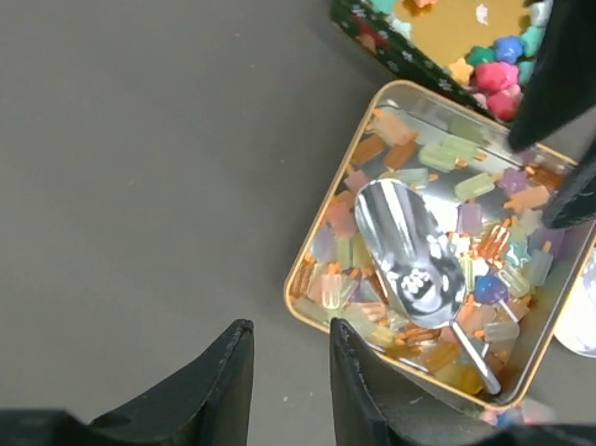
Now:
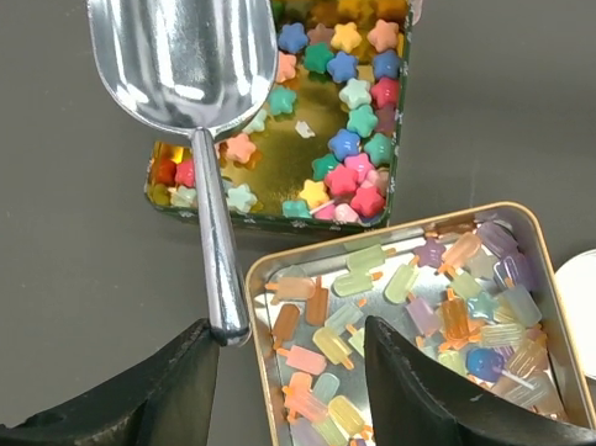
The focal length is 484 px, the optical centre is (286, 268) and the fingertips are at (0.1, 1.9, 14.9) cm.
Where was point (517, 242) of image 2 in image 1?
[571, 221]
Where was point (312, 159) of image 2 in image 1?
[474, 44]
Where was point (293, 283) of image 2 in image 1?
[394, 124]
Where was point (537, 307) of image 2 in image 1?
[546, 275]
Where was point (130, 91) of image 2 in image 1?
out of view
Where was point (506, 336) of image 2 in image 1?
[514, 281]
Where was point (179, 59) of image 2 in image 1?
out of view
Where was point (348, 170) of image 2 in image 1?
[500, 72]
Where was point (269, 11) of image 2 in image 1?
out of view
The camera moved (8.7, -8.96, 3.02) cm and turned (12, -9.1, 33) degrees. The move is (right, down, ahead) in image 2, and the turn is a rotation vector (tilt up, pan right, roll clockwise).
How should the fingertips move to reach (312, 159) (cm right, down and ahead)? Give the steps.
Same point in image 1: (474, 44)
Lens distortion: small
With the camera's turn undone = (474, 44) rotated by (-12, 9.1, -33) degrees = (419, 63)
Shift in x = 419 − 312 = 107 px
Pixels from centre = 419 − 286 = 133 px
Depth = (focal length × move right − pixels from centre × move ahead) / shift = (484 × 8.7 − 133 × 3.02) / 107 = (4210.8 − 401.66) / 107 = 3809.14 / 107 = 35.6 cm
Right of the camera = (x − centre x) × depth / focal length = (312 − 286) × 35.6 / 484 = 1.9 cm
Down from the camera = (y − centre y) × depth / focal length = (159 − 268) × 35.6 / 484 = -8.0 cm
From the fingertips = (right, down, depth) − fingertips = (1.9, -8.0, 35.6) − (0.1, 1.9, 14.9) = (1.8, -9.9, 20.7) cm
Between the fingers? no
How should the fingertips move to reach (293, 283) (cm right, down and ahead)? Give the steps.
Same point in image 1: (394, 124)
Lens distortion: small
With the camera's turn undone = (394, 124) rotated by (-12, 9.1, -33) degrees = (398, 165)
Shift in y = 165 − 283 = -118 px
Pixels from centre = 165 − 268 = -103 px
Depth = (focal length × move down − pixels from centre × move ahead) / shift = (484 × (-8.96) − (-103) × 3.02) / (-118) = (-4336.64 − (-311.06)) / (-118) = -4025.58 / (-118) = 34.1 cm
Right of the camera = (x − centre x) × depth / focal length = (293 − 286) × 34.1 / 484 = 0.5 cm
Down from the camera = (y − centre y) × depth / focal length = (283 − 268) × 34.1 / 484 = 1.1 cm
From the fingertips = (right, down, depth) − fingertips = (0.5, 1.1, 34.1) − (0.1, 1.9, 14.9) = (0.4, -0.8, 19.2) cm
Between the fingers? no
